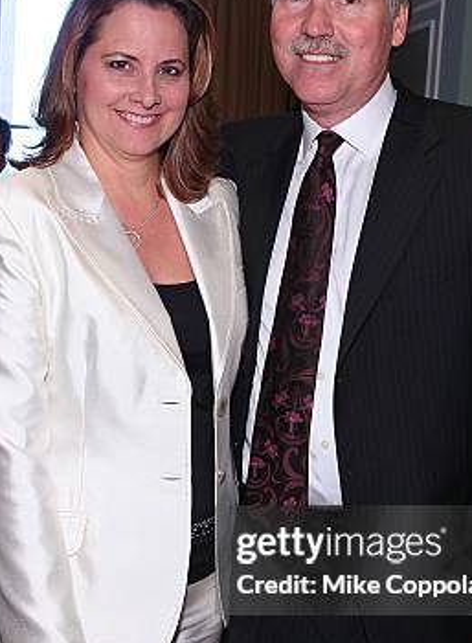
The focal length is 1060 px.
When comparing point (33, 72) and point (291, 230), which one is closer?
point (291, 230)

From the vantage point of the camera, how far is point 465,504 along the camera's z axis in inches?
63.4

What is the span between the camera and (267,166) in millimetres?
1869

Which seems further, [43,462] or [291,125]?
[291,125]

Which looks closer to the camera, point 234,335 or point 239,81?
point 234,335

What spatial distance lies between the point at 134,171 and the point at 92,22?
0.23 metres

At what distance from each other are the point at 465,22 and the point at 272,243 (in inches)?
125

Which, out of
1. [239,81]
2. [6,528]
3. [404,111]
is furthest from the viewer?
[239,81]

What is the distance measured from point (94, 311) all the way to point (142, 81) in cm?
38

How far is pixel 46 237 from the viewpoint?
148cm

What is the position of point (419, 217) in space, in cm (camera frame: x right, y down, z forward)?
(27, -15, 158)

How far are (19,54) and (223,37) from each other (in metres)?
1.19

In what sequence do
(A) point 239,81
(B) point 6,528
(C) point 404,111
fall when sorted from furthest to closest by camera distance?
(A) point 239,81
(C) point 404,111
(B) point 6,528

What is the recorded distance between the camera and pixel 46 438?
1.45m

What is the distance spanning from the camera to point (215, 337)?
5.28ft

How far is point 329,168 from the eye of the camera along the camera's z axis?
170 cm

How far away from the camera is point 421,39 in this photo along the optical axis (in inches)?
195

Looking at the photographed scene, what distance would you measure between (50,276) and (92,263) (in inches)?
2.5

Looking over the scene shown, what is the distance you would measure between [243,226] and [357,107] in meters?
0.27

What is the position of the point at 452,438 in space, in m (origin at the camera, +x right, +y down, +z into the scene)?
(0.32, 0.17, 1.58)

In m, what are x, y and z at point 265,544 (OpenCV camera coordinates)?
(0.05, 0.35, 1.67)

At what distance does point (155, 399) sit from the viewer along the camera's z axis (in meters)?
1.49

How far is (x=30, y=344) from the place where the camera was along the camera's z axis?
143 centimetres
